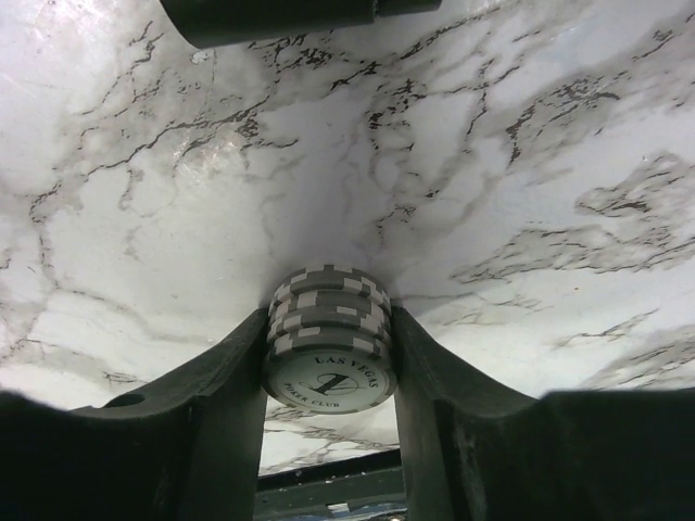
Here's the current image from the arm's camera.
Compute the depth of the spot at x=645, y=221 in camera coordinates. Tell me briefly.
0.119 m, roughly.
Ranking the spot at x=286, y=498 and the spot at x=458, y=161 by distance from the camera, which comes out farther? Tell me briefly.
Probably the spot at x=286, y=498.
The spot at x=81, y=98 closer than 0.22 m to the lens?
yes
